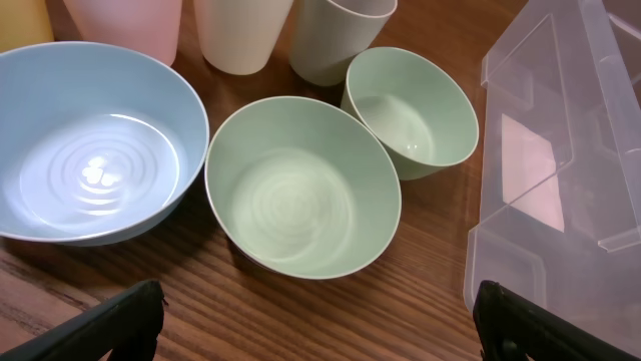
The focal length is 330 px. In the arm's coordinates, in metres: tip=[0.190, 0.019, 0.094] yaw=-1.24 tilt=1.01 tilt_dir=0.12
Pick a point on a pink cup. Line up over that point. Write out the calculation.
Pink cup: pixel (134, 24)
Going straight down, the gripper lands at: (256, 330)
Error right in the picture ≈ -0.099 m
Error up in the picture ≈ 0.160 m
Picture right, in the arm's axes = (cos(yaw), sin(yaw)) = (cos(-1.24), sin(-1.24)) = (0.325, -0.946)
Picture up, in the arm's axes = (-sin(yaw), cos(yaw)) = (0.946, 0.325)
Move = error right × picture right + error up × picture up = -0.099 × (0.325, -0.946) + 0.160 × (0.946, 0.325) = (0.119, 0.146) m
Target = tip + move = (0.190, 0.019) + (0.119, 0.146) = (0.309, 0.165) m
Length of the move = √(0.119² + 0.146²) = 0.188 m
Lined up before moving (within 0.02 m)? 0.188 ≥ 0.02, so no
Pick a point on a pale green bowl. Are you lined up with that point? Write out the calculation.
Pale green bowl: pixel (303, 190)
Going straight down, the gripper lands at: (256, 330)
Error right in the picture ≈ 0.024 m
Error up in the picture ≈ 0.095 m
Picture right, in the arm's axes = (cos(yaw), sin(yaw)) = (cos(-1.24), sin(-1.24)) = (0.325, -0.946)
Picture up, in the arm's axes = (-sin(yaw), cos(yaw)) = (0.946, 0.325)
Move = error right × picture right + error up × picture up = 0.024 × (0.325, -0.946) + 0.095 × (0.946, 0.325) = (0.098, 0.008) m
Target = tip + move = (0.190, 0.019) + (0.098, 0.008) = (0.288, 0.027) m
Length of the move = √(0.098² + 0.008²) = 0.098 m
Lined up (within 0.02 m)? 0.098 ≥ 0.02, so no
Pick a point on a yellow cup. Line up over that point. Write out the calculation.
Yellow cup: pixel (25, 26)
Going straight down, the gripper lands at: (256, 330)
Error right in the picture ≈ -0.157 m
Error up in the picture ≈ 0.152 m
Picture right, in the arm's axes = (cos(yaw), sin(yaw)) = (cos(-1.24), sin(-1.24)) = (0.325, -0.946)
Picture up, in the arm's axes = (-sin(yaw), cos(yaw)) = (0.946, 0.325)
Move = error right × picture right + error up × picture up = -0.157 × (0.325, -0.946) + 0.152 × (0.946, 0.325) = (0.093, 0.198) m
Target = tip + move = (0.190, 0.019) + (0.093, 0.198) = (0.283, 0.217) m
Length of the move = √(0.093² + 0.198²) = 0.219 m
Lined up before moving (within 0.02 m)? 0.219 ≥ 0.02, so no
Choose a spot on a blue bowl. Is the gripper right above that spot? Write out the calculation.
Blue bowl: pixel (105, 125)
Going straight down, the gripper lands at: (256, 330)
Error right in the picture ≈ -0.114 m
Error up in the picture ≈ 0.118 m
Picture right, in the arm's axes = (cos(yaw), sin(yaw)) = (cos(-1.24), sin(-1.24)) = (0.325, -0.946)
Picture up, in the arm's axes = (-sin(yaw), cos(yaw)) = (0.946, 0.325)
Move = error right × picture right + error up × picture up = -0.114 × (0.325, -0.946) + 0.118 × (0.946, 0.325) = (0.075, 0.146) m
Target = tip + move = (0.190, 0.019) + (0.075, 0.146) = (0.265, 0.165) m
Length of the move = √(0.075² + 0.146²) = 0.164 m
Lined up (within 0.02 m)? 0.164 ≥ 0.02, so no
